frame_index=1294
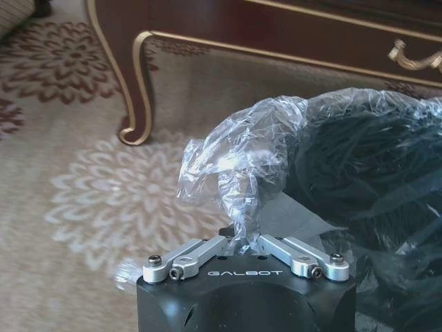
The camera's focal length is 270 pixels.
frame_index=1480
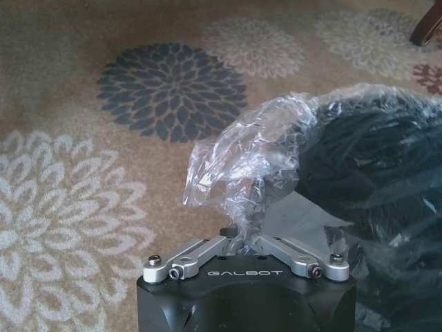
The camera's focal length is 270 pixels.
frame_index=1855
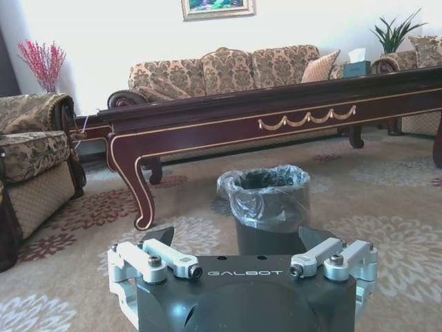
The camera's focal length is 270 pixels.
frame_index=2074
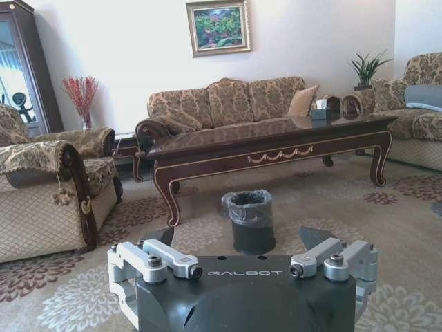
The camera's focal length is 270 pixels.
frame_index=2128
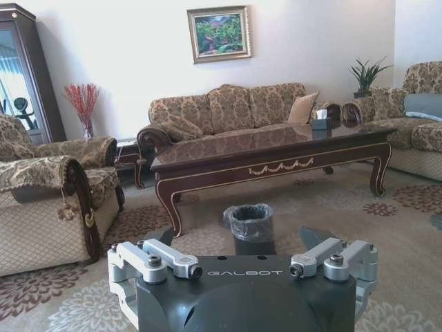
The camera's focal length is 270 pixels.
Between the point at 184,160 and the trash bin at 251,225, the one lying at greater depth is the point at 184,160.
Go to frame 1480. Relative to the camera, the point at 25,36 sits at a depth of 70 cm.
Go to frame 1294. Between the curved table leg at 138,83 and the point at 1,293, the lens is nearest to the point at 1,293.
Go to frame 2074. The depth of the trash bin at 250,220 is 131 cm.
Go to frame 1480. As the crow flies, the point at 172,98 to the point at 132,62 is 16 cm.
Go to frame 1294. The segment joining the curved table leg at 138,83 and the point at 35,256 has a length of 41 cm.
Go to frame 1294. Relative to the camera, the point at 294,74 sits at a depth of 125 cm.
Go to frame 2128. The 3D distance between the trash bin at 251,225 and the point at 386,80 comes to 395 cm.
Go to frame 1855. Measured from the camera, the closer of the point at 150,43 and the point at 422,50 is the point at 422,50.
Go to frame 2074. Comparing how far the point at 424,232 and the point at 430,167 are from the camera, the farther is the point at 430,167.
